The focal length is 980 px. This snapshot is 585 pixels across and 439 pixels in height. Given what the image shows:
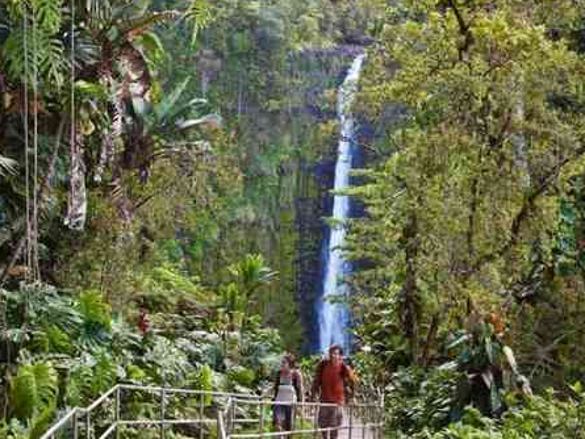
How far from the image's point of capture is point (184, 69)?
120 feet

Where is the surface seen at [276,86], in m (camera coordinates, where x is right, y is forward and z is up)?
(-0.62, 38.46, 5.26)

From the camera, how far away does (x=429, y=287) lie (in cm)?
1339

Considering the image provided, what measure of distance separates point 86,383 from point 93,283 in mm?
4726

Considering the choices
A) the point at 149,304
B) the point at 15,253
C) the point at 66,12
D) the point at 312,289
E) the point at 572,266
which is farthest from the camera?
the point at 312,289

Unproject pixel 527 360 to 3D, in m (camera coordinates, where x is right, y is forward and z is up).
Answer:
(2.81, 11.76, -1.69)

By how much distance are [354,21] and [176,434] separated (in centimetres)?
3042

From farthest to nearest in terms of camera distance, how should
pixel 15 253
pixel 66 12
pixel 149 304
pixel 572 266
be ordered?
1. pixel 149 304
2. pixel 572 266
3. pixel 15 253
4. pixel 66 12

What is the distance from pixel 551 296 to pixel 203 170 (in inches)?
305

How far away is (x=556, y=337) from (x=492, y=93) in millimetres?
2993

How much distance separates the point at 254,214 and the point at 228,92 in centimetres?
565

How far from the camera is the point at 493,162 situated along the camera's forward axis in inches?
475

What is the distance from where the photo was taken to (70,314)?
10581 millimetres

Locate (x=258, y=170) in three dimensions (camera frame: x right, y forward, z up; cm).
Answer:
(-131, 3743, 189)

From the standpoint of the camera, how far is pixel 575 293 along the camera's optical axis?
11.3m

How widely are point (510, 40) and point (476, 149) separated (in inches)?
140

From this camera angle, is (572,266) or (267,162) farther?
(267,162)

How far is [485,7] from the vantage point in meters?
8.34

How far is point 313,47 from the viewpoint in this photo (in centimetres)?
3834

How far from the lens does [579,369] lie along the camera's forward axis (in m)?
11.3

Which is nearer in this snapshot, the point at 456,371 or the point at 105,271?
the point at 456,371

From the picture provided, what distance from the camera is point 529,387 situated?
10.6 metres

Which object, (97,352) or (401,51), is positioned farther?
(401,51)
